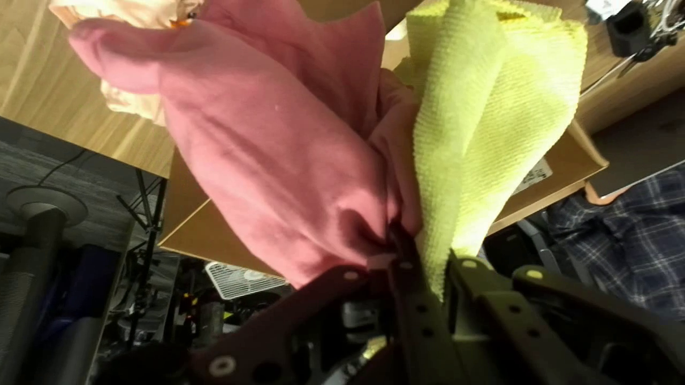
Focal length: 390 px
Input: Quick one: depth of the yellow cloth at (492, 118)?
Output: 14.5 cm.
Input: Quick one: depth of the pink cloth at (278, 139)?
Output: 14.9 cm.
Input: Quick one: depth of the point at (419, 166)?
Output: 13.1 cm.
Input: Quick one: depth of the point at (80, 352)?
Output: 178.5 cm.
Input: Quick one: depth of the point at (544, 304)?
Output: 11.5 cm.
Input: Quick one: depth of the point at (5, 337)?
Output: 154.2 cm.
